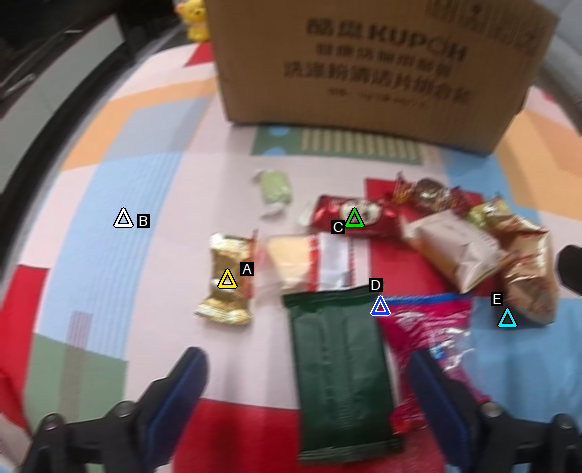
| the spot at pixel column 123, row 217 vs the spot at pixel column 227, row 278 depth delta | 43 millimetres |
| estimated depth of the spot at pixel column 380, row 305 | 139 millimetres |
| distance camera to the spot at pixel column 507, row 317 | 141 millimetres |
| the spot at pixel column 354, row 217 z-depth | 159 millimetres |
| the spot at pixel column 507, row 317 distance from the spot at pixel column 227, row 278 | 175 millimetres |
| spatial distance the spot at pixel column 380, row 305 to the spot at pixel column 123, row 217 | 192 millimetres |
